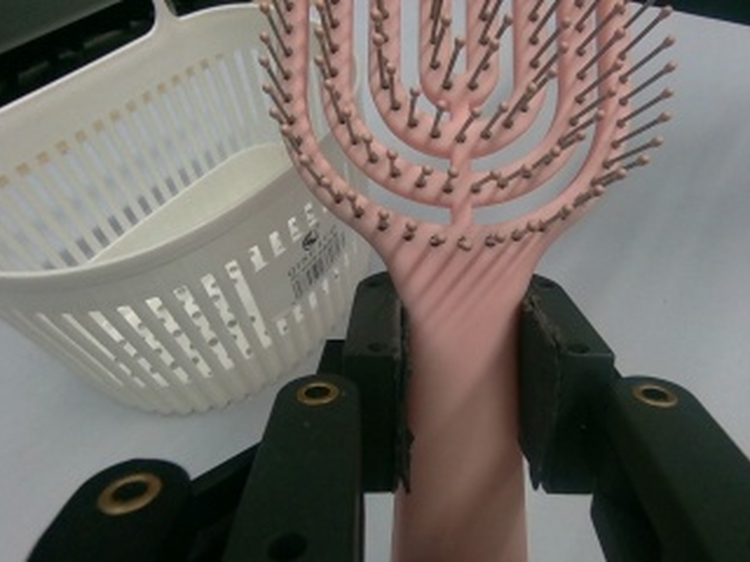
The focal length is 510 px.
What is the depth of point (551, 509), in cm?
18.9
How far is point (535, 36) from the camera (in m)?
0.080
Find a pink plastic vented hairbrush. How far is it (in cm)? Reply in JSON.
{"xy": [460, 120], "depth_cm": 7.7}
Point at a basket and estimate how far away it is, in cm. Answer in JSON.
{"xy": [123, 218], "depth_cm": 23.4}
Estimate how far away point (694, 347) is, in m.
0.229
